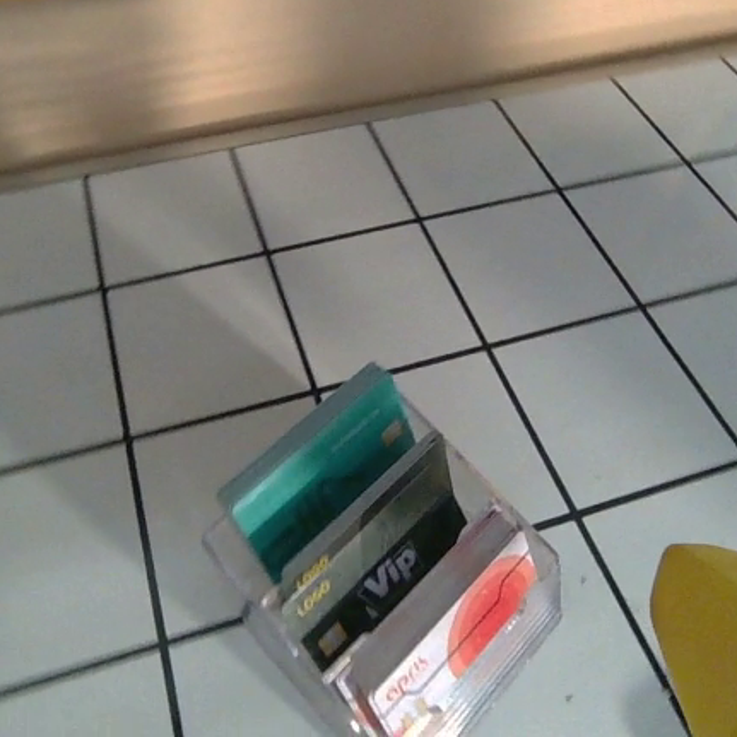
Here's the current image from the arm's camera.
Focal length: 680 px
The way the teal card at 320,462 must go, vertically in the frame, to land at the red-pink card at 465,636 is down.
The horizontal direction the red-pink card at 465,636 must move in the image to reach the teal card at 320,462 is left.
As the camera sees it, getting the red-pink card at 465,636 to the black card at 390,568 takes a move of 2.7 cm left, 2.2 cm up and 1.1 cm forward.
